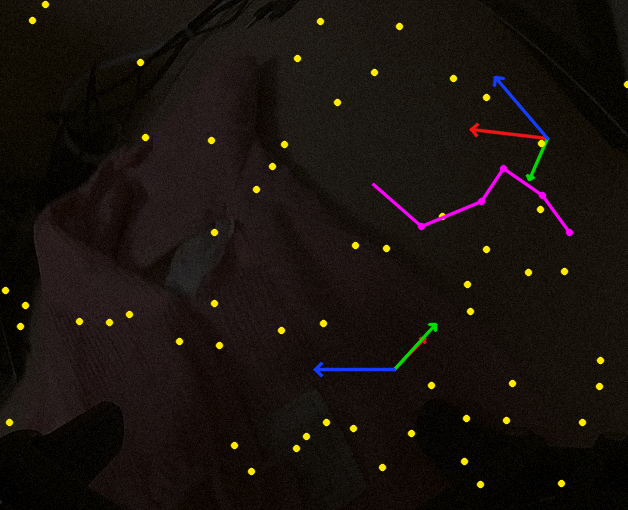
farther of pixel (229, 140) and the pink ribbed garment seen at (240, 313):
pixel (229, 140)
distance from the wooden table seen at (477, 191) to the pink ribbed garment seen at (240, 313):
12.3 centimeters
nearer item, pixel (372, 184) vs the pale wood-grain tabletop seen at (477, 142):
the pale wood-grain tabletop seen at (477, 142)
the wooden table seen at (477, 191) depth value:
19.1 centimeters
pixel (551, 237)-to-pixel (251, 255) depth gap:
6.1 centimeters
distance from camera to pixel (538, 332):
15.5 centimeters
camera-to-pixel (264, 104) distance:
31.5 centimeters
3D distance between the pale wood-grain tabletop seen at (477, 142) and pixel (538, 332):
9.2 centimeters
